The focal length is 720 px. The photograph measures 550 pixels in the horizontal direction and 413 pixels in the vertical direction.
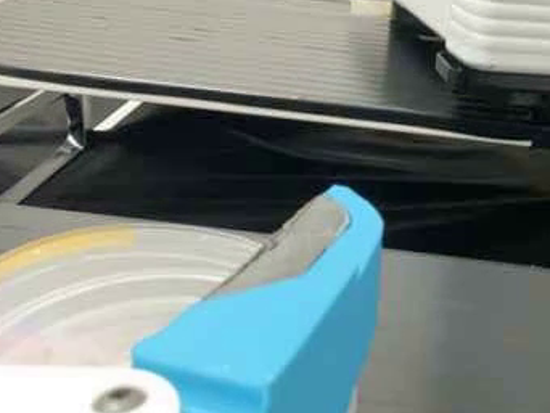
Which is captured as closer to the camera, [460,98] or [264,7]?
[460,98]

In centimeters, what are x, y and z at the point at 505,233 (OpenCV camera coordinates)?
(20.0, 2.4, 61.6)

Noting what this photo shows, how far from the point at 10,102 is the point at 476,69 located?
47.0cm

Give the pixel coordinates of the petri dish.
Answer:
[76, 299]

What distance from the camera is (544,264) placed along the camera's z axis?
571 millimetres

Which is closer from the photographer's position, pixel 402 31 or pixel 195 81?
pixel 195 81

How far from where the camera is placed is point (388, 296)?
0.216 meters

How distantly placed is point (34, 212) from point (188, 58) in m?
0.228

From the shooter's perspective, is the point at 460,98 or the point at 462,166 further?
the point at 462,166

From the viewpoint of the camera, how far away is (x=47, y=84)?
42.1 cm

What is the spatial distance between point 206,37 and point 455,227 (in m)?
0.272

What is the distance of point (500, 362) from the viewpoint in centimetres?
18.8

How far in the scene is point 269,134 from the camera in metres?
0.784

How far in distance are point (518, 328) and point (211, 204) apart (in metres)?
0.473

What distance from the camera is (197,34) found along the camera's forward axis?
20.63 inches

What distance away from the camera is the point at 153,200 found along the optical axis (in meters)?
0.663

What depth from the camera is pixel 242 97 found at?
39.9 centimetres

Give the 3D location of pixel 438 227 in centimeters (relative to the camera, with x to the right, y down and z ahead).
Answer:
(14.2, 1.9, 62.4)
